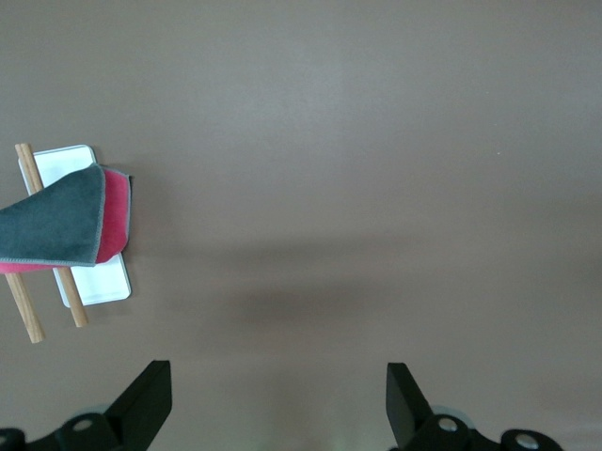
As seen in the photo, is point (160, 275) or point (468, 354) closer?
point (160, 275)

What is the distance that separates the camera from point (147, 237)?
554 millimetres

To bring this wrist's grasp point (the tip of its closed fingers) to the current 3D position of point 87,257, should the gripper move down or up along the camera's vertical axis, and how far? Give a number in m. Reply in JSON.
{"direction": "up", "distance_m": 0.026}

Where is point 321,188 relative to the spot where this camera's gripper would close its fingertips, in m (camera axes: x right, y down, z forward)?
(0.036, -0.123, 0.378)

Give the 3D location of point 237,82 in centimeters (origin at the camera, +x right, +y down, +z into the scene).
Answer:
(-9.3, -20.6, 50.8)

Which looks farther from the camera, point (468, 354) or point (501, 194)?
point (468, 354)

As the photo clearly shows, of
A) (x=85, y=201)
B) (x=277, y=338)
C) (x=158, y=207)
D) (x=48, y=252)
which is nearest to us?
(x=48, y=252)

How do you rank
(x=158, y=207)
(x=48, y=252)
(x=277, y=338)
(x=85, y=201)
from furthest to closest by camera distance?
(x=277, y=338), (x=158, y=207), (x=85, y=201), (x=48, y=252)

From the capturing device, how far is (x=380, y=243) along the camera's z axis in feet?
1.843

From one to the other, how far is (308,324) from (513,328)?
1.110 ft

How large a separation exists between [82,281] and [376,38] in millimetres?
565

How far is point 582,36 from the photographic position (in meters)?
0.504

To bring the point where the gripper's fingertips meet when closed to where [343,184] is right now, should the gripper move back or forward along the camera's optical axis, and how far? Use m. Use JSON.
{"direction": "forward", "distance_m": 0.377}

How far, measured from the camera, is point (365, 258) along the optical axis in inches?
22.30

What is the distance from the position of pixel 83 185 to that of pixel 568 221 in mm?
706

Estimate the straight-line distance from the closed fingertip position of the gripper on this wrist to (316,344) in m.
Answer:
0.451

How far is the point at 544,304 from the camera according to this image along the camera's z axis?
588mm

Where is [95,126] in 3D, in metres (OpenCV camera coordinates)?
(-0.299, -0.148, 0.518)

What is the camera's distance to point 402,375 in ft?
0.432

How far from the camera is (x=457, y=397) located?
2.041ft

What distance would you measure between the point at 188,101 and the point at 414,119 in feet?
1.059

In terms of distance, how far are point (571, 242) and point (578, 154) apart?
13.6 centimetres

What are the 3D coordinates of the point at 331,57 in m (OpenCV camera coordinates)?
(0.038, -0.239, 0.503)

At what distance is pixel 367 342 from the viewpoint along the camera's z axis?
597mm

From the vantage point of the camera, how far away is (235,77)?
50.7 centimetres

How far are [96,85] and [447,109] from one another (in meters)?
0.498
